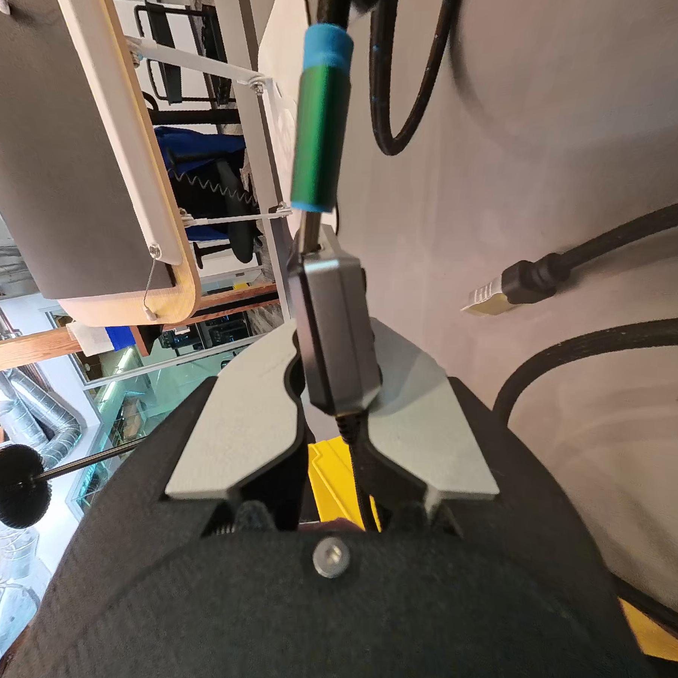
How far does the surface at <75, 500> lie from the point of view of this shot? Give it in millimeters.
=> Maybe 2665 millimeters.
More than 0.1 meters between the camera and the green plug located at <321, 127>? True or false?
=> false
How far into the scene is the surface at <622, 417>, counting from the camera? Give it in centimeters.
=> About 13.5 centimeters from the camera.
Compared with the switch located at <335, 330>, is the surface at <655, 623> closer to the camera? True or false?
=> false
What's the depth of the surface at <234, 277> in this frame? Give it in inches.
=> Estimated at 171.7 inches.
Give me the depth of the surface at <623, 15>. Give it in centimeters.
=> It's roughly 10.4 centimeters from the lens.
